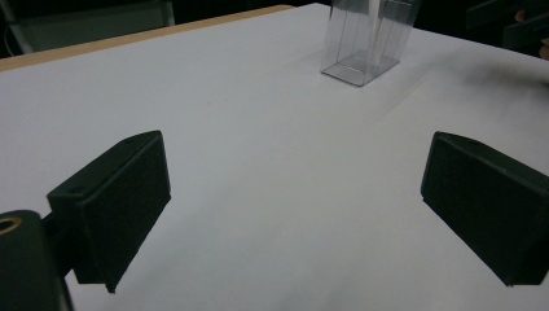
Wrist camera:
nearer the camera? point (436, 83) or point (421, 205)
The nearer one is point (421, 205).
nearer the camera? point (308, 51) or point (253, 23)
The nearer one is point (308, 51).
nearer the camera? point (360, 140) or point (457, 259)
The nearer one is point (457, 259).
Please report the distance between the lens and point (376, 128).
10.5 inches, roughly.
